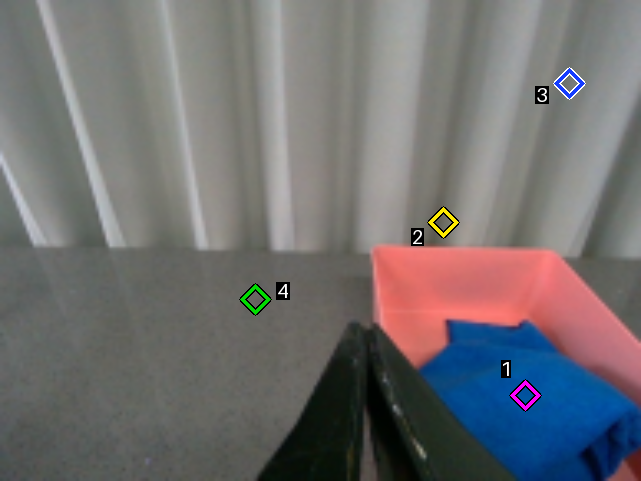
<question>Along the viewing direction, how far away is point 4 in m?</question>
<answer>0.600</answer>
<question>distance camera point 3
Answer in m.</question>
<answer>0.588</answer>
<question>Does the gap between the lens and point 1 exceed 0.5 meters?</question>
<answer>no</answer>
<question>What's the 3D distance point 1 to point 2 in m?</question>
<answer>0.420</answer>
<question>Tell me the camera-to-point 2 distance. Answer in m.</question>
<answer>0.730</answer>
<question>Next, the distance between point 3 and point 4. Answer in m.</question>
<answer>0.568</answer>
